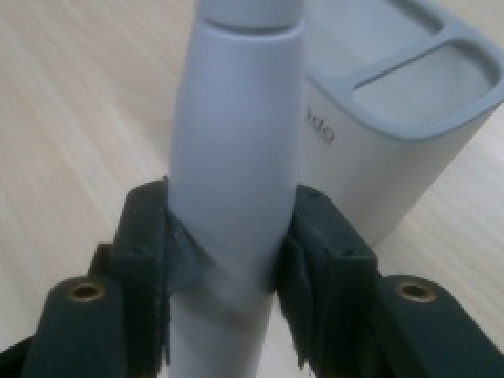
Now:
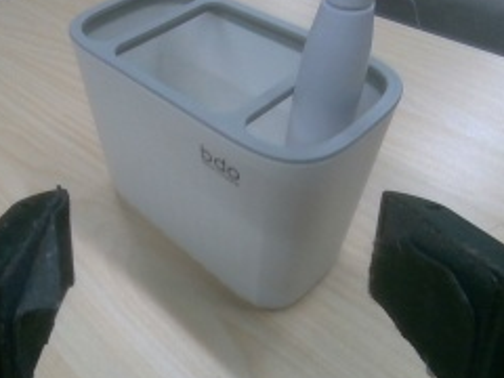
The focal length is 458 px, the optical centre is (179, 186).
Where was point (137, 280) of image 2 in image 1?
hidden
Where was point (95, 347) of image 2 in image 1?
hidden
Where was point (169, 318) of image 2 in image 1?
hidden
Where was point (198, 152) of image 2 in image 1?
[300, 107]
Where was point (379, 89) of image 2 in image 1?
[491, 79]
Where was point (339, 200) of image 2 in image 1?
[419, 178]
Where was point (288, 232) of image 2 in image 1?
[363, 196]
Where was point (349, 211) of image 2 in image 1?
[423, 188]
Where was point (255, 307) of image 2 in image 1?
hidden
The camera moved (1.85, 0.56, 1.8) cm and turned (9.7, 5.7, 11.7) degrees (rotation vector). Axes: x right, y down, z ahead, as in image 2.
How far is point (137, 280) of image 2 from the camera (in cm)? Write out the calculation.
Match in image 1: hidden, so can't triangulate
Estimated depth: about 25.3 cm
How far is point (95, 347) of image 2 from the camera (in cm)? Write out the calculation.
Match in image 1: hidden, so can't triangulate
Estimated depth: about 22.8 cm
